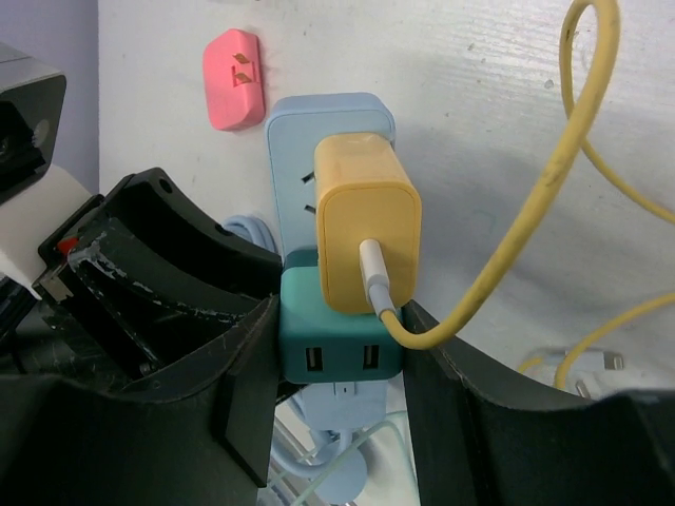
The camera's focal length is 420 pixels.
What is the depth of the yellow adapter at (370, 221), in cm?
11.4
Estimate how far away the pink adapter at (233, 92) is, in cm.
28.4
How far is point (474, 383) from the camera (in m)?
0.074
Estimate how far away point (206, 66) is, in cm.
31.2
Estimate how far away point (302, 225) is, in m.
0.154
